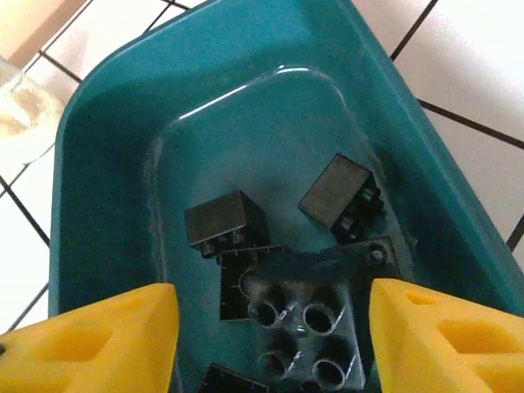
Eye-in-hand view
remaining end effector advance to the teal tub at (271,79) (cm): 17.7
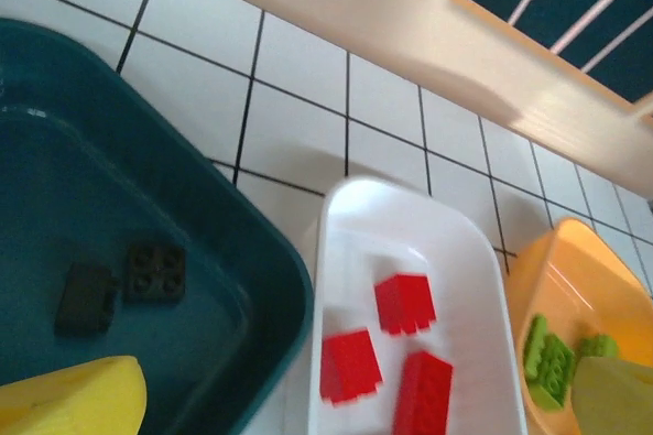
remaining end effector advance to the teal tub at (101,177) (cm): 19.4
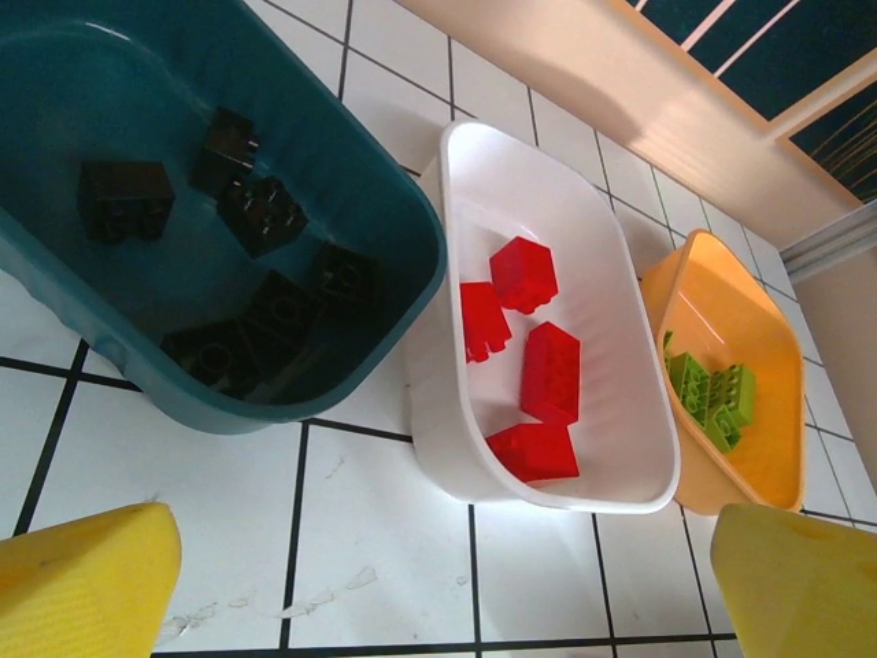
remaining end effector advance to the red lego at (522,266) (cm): 27.6
